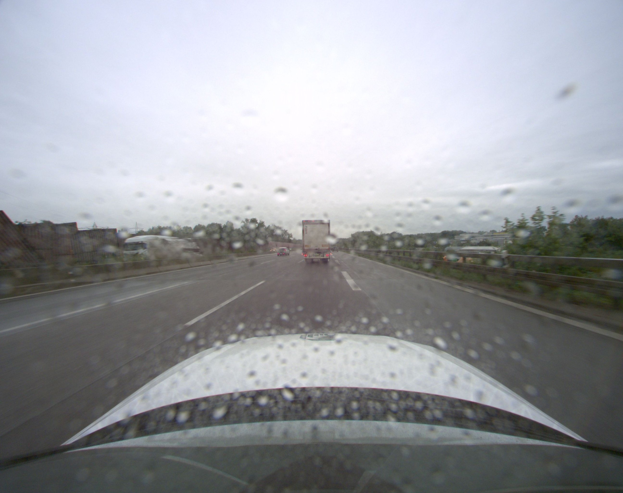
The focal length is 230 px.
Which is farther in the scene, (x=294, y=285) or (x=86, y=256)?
(x=86, y=256)

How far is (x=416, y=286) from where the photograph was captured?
867cm

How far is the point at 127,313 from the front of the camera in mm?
5620

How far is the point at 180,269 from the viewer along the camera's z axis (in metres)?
16.9

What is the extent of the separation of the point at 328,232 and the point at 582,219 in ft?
149

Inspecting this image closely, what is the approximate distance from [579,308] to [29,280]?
16855 millimetres

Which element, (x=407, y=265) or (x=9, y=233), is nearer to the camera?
(x=407, y=265)

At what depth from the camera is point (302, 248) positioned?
67.4ft

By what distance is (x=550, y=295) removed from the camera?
6055 mm

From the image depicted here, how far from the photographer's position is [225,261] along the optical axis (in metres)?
25.4

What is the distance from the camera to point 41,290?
8889 millimetres

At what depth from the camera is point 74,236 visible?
30.0 m

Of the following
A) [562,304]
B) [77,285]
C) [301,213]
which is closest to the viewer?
[562,304]

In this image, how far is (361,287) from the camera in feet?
27.8

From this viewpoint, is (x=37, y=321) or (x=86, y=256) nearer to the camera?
(x=37, y=321)

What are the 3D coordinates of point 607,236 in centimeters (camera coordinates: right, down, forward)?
(4324, -133, 3452)

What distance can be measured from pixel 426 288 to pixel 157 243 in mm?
35204

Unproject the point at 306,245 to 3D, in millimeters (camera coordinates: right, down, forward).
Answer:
(-843, 48, 20683)

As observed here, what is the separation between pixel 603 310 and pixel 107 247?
47.2 meters

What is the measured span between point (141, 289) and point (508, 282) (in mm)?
13212

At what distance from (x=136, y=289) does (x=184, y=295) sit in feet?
8.72

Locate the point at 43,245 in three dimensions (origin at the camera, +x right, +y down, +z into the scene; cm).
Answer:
(-3126, 8, 2680)

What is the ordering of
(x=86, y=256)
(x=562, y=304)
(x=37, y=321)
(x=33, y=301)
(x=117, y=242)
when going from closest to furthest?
1. (x=37, y=321)
2. (x=562, y=304)
3. (x=33, y=301)
4. (x=86, y=256)
5. (x=117, y=242)
